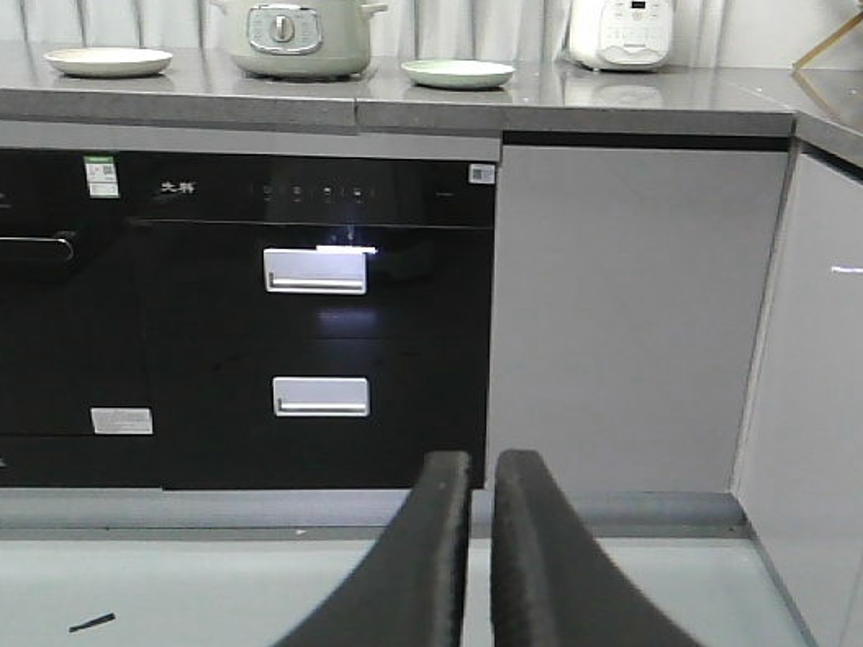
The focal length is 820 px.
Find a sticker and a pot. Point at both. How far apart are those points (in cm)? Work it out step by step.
Sticker: pixel (110, 420), depth ~ 143.7 cm
Pot: pixel (284, 35), depth ~ 131.1 cm
Difference in the image plane ~ 71.3 cm
Depth difference = 143.7 - 131.1 = 12.6 cm
Straight-line distance = sqrt(difference in the image plane**2 + depth difference**2) = sqrt(71.3**2 + 12.6**2) = 72.4 cm
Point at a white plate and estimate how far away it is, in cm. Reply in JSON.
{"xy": [84, 63], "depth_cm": 128.6}
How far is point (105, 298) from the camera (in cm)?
134.3
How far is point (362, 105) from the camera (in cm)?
122.8
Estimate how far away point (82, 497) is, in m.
1.502
